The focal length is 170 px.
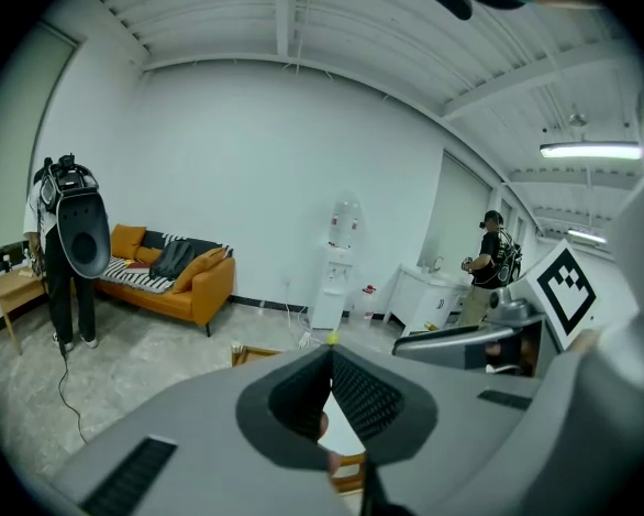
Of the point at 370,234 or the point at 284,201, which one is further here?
the point at 370,234

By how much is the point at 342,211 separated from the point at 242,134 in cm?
126.0

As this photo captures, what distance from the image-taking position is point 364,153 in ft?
5.05

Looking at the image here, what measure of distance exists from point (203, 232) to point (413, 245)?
236.7cm

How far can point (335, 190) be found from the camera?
5.240 ft

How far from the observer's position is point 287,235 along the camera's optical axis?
1640 mm

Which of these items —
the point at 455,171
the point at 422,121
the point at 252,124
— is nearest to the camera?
the point at 252,124

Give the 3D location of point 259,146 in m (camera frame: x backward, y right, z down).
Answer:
(-1.394, -0.604, -1.082)

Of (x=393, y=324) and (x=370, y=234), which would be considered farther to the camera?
(x=393, y=324)

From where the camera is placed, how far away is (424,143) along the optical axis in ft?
5.20

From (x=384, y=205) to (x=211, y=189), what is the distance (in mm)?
1793

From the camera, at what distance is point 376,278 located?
6.182 ft

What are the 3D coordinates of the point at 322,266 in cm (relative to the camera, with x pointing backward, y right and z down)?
(-150.8, 0.4, 8.1)

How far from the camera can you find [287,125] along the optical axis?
137.9 cm

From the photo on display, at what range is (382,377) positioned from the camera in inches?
2.41

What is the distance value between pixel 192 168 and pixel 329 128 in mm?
1435

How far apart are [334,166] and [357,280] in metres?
1.24

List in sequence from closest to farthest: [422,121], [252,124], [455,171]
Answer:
1. [252,124]
2. [422,121]
3. [455,171]

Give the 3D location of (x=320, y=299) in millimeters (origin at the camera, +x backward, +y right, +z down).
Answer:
(-1522, -16, 392)

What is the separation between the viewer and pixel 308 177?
1534 mm

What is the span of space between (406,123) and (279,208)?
1.75 meters

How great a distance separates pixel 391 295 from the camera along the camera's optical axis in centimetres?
198.3
